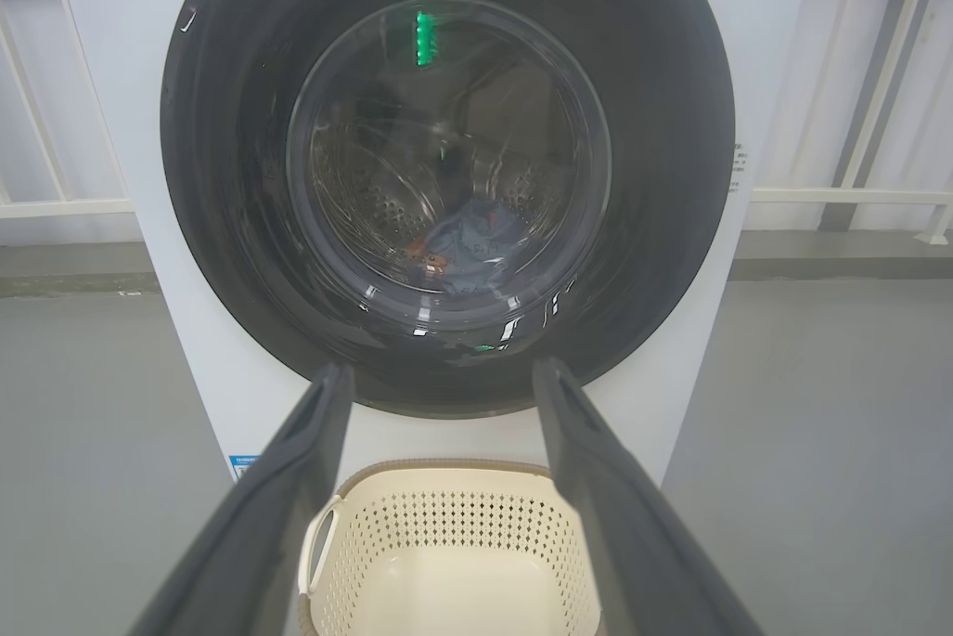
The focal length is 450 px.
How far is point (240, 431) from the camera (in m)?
0.55
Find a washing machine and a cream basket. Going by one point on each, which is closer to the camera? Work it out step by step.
Washing machine: pixel (379, 122), depth ≈ 43.1 cm
Cream basket: pixel (454, 555), depth ≈ 56.9 cm
Depths: 43.1 < 56.9
Closer: washing machine
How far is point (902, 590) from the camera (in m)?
0.50
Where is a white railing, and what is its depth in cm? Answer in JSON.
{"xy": [96, 205], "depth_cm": 101.6}
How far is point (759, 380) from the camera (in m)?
0.88
